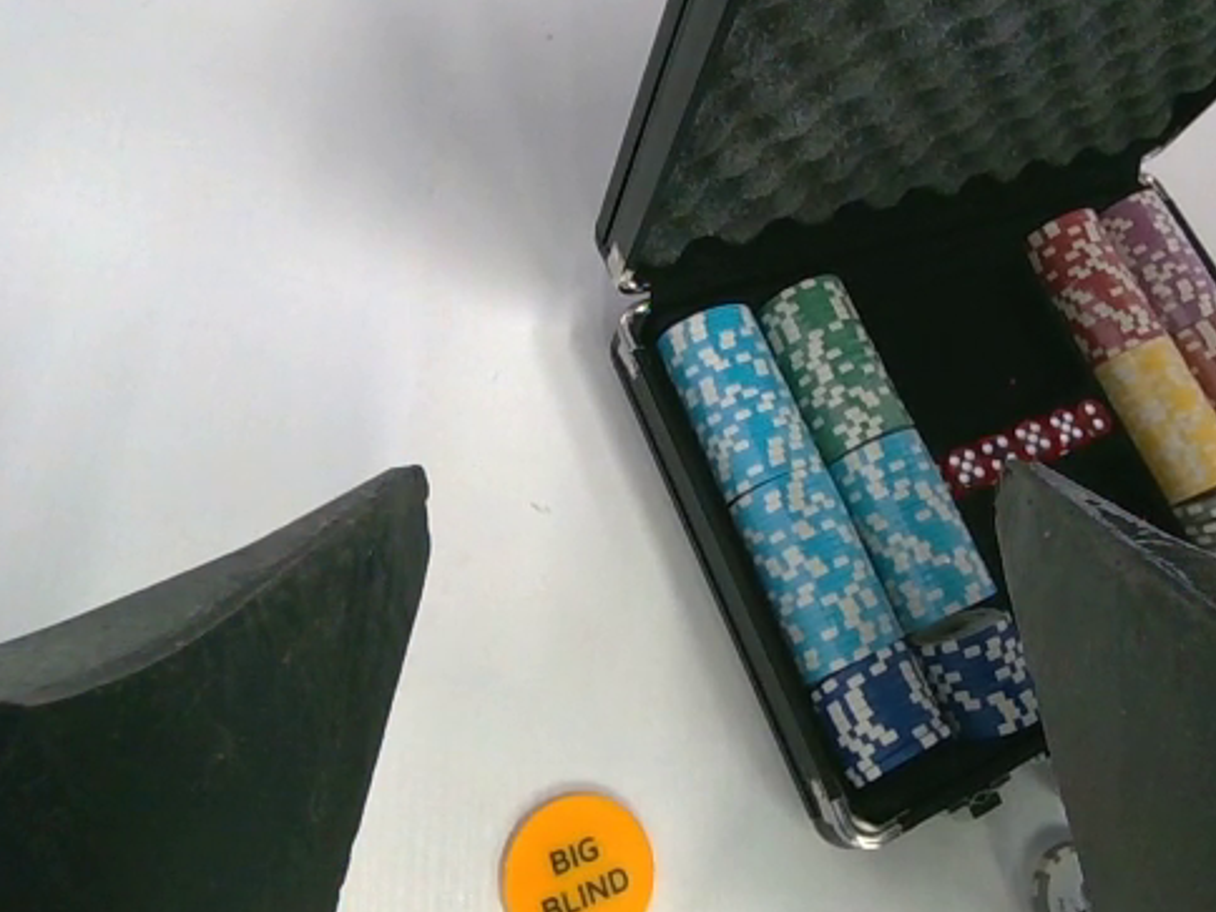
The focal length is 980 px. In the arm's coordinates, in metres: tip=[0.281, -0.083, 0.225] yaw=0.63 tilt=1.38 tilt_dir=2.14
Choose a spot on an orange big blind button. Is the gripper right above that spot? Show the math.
Orange big blind button: at (576, 865)
Where the gripper would land: (535, 716)
Gap right in the image ≈ 0.016 m
Gap up in the image ≈ -0.045 m
Image right, in the arm's axes = (cos(yaw), sin(yaw)) = (cos(0.63), sin(0.63)) = (0.808, 0.589)
Image up, in the arm's axes = (-sin(yaw), cos(yaw)) = (-0.589, 0.808)
Move = gap right × image right + gap up × image up = 0.016 × (0.808, 0.589) + (-0.045) × (-0.589, 0.808) = (0.039, -0.027) m
New position = tip + move = (0.281, -0.083) + (0.039, -0.027) = (0.320, -0.110) m
Length of the move = √(0.039² + (-0.027)²) = 0.047 m
Lined up (within 0.02 m)? 0.047 ≥ 0.02, so no
